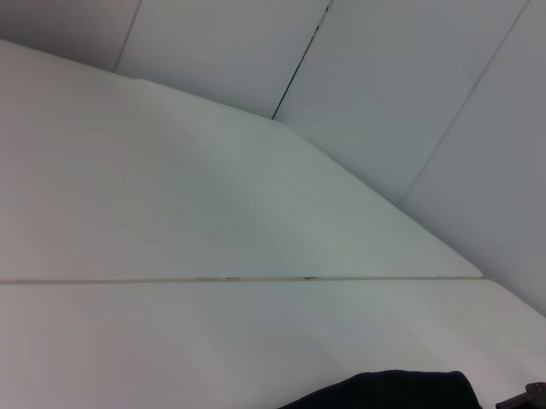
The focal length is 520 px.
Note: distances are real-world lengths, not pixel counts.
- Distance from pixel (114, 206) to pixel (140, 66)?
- 0.613 m.
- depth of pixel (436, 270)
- 0.780 m.
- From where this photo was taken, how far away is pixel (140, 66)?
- 1.025 m.
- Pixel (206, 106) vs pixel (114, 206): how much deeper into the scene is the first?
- 0.557 m.
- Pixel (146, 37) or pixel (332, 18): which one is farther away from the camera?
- Pixel (332, 18).
